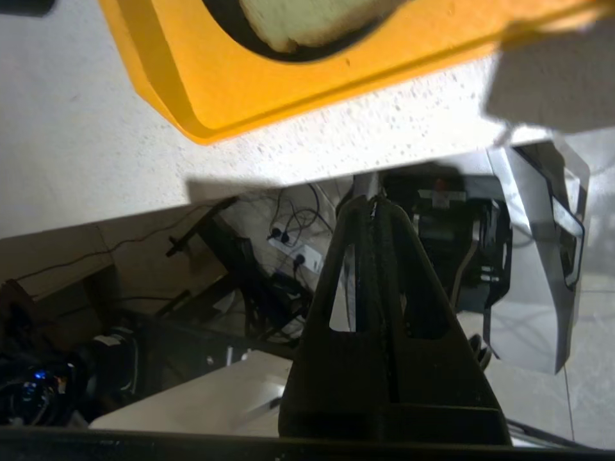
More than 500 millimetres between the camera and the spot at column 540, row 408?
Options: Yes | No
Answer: Yes
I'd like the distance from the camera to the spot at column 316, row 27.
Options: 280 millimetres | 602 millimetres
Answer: 280 millimetres
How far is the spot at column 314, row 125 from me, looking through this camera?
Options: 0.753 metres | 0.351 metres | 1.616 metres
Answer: 0.351 metres
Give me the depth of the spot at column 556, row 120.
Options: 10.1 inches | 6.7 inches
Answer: 10.1 inches
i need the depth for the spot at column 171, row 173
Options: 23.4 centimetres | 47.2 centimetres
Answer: 47.2 centimetres
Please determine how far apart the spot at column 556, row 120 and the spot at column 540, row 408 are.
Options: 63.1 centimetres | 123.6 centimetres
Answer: 123.6 centimetres
